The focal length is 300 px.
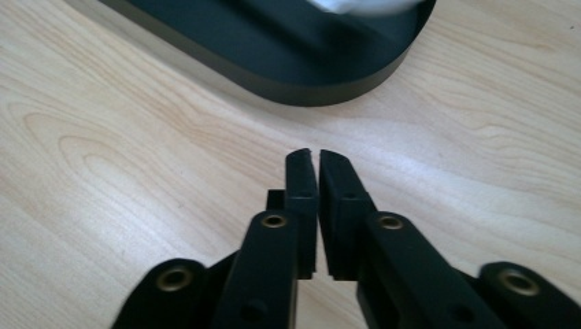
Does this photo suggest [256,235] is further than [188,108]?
No

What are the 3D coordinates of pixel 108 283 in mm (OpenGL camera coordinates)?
(-104, -68, -170)

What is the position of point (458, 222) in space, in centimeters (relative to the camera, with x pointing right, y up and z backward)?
(10.0, -3.5, -17.6)

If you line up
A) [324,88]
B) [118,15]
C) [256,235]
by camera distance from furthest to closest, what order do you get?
[118,15], [324,88], [256,235]

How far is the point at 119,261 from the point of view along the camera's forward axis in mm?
173

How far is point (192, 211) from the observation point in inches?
7.03

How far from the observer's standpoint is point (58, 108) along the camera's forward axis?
0.637 feet

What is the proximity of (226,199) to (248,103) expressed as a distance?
0.206 ft

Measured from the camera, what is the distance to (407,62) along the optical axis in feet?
0.651

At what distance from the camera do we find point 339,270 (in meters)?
0.079

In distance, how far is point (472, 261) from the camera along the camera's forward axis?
0.171m

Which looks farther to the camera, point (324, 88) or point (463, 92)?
point (463, 92)

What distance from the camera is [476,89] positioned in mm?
194

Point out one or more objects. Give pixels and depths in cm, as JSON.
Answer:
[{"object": "black oval tray", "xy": [295, 76], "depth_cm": 19.5}]

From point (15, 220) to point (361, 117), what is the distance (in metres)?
0.221

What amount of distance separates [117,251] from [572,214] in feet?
0.885

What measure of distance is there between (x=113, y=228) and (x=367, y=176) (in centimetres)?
15.6

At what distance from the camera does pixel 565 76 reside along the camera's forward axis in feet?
0.641
